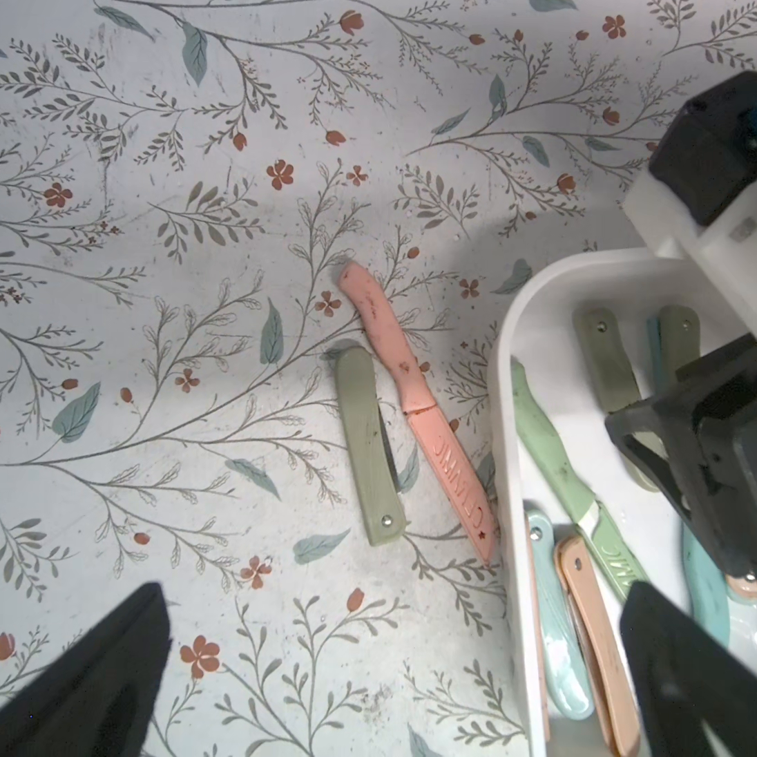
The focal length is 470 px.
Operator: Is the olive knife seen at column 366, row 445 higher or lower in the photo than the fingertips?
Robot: Higher.
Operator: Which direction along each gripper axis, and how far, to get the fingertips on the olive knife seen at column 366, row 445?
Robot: 14 mm left, 70 mm down and 135 mm forward.
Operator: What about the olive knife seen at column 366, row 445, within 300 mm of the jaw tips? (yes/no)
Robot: Yes.
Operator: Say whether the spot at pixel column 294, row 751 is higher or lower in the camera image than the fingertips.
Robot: Lower.
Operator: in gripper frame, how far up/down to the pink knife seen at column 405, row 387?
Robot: 49 mm down.
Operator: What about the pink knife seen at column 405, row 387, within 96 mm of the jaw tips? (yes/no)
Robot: No.
